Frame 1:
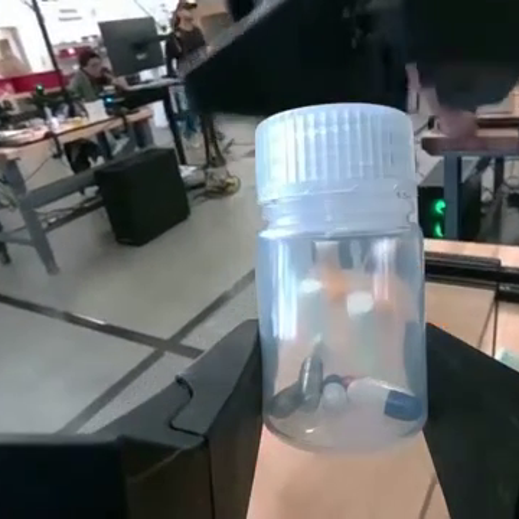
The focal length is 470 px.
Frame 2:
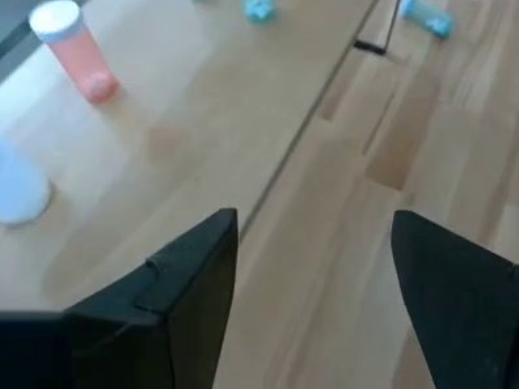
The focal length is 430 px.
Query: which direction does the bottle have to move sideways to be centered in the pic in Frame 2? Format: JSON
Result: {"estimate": "right"}
